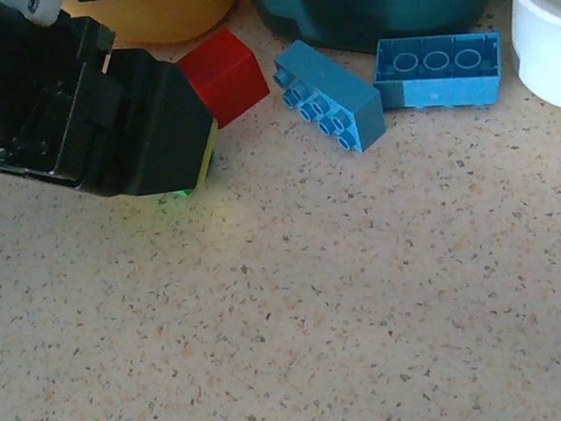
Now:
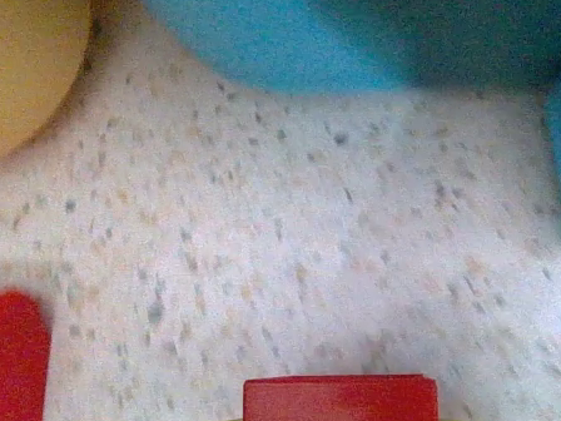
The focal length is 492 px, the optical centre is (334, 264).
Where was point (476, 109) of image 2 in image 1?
[361, 57]
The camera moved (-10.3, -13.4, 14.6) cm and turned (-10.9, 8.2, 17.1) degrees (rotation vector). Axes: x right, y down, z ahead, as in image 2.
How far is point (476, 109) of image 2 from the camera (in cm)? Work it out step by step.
In image 1: (361, 57)
Lens distortion: small
Without the rotation = (361, 57) rotated by (10.9, -8.2, -17.1) degrees = (206, -54)
Disparity in x = 206 - 476 = -270 px
Pixels from centre = 206 - 334 = -128 px
Depth = (focal length * move right - pixels from centre * move ahead) / disparity = (492 * (-10.3) - (-128) * 14.6) / (-270) = (-5067.6 - (-1868.8)) / (-270) = -3198.8 / (-270) = 11.8 cm
